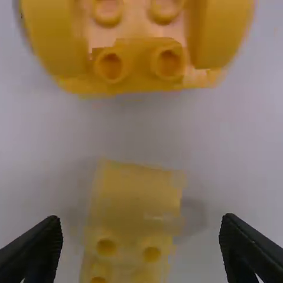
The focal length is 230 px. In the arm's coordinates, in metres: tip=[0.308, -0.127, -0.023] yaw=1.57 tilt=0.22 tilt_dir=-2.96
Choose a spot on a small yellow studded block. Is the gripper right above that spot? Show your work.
Small yellow studded block: at (135, 197)
Spot straight below the gripper: (140, 227)
Gap right in the image ≈ -0.002 m
Gap up in the image ≈ 0.014 m
Image right, in the arm's axes = (cos(yaw), sin(yaw)) = (cos(1.57), sin(1.57)) = (0.001, 1.000)
Image up, in the arm's axes = (-sin(yaw), cos(yaw)) = (-1.000, 0.001)
Move = gap right · image right + gap up · image up = -0.002 · (0.001, 1.000) + 0.014 · (-1.000, 0.001) = (-0.014, -0.002) m
Target = tip + move = (0.308, -0.127) + (-0.014, -0.002) = (0.294, -0.129) m
Length of the move = √((-0.014)² + (-0.002)²) = 0.014 m
Lined up (within 0.02 m)? 0.014 < 0.02, so yes
